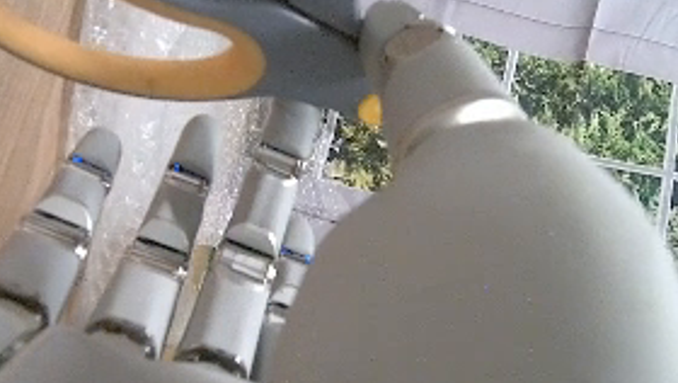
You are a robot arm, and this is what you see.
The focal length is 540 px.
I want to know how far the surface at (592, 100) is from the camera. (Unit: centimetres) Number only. 69.9
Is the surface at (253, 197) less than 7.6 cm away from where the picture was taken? no
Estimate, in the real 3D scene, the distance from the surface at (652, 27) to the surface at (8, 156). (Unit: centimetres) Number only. 75.7
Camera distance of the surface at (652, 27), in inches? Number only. 28.9
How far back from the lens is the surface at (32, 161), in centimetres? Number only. 25.3
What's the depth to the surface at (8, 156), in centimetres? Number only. 23.5
